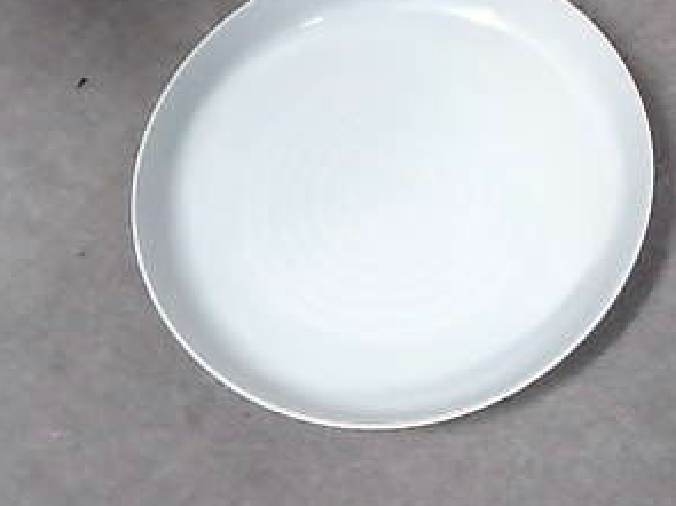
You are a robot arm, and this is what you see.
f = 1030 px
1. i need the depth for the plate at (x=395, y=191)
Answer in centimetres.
That's 38.3 centimetres.
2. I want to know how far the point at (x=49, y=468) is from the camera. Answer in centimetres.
Close to 37.0 centimetres.
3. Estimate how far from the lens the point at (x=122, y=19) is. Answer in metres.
I'd say 0.438 metres.
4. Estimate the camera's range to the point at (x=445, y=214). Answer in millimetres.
Looks like 376 millimetres.
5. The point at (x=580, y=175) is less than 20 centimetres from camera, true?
no
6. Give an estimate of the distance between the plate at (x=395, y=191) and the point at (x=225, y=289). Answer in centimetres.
It's about 7.2 centimetres.
